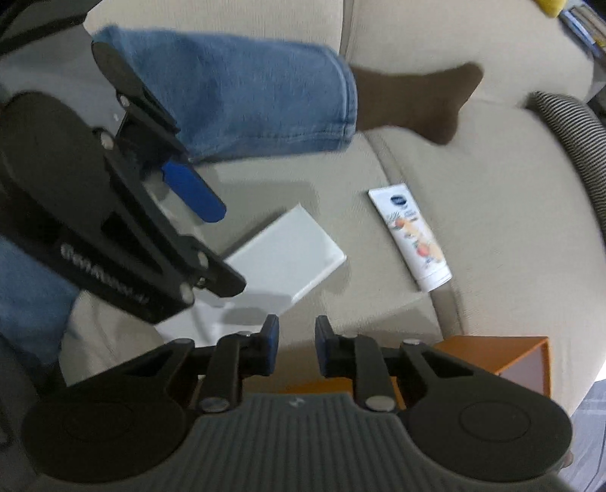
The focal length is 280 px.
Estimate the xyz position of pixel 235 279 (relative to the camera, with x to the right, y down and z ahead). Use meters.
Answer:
(-0.036, 0.013, 0.161)

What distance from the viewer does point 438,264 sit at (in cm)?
25.3

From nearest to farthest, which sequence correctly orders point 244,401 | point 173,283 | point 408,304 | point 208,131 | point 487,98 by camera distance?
point 244,401, point 173,283, point 208,131, point 408,304, point 487,98

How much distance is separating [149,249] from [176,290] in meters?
0.02

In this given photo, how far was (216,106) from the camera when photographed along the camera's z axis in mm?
195

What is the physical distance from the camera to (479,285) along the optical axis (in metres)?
0.27

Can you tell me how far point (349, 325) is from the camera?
238 mm

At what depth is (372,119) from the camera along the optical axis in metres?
0.31

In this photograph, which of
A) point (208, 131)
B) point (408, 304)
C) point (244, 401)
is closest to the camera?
point (244, 401)

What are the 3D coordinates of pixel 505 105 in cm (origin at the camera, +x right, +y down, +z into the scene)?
(42.4, -31.2, 40.7)

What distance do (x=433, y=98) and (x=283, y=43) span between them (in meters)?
0.23

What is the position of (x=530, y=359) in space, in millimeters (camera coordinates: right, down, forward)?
(210, 94, 182)

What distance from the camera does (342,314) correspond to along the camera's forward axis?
240 millimetres

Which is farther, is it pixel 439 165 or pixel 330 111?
pixel 439 165

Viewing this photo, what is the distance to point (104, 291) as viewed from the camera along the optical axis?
0.08 m

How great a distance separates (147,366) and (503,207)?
1.348 feet

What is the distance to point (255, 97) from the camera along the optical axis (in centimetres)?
20.5

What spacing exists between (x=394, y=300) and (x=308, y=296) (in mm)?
81

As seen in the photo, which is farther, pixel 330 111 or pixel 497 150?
pixel 497 150

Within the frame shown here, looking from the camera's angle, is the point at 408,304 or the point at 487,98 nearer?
the point at 408,304

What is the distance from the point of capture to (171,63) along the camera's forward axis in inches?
6.35

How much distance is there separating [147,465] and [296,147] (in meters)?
0.28
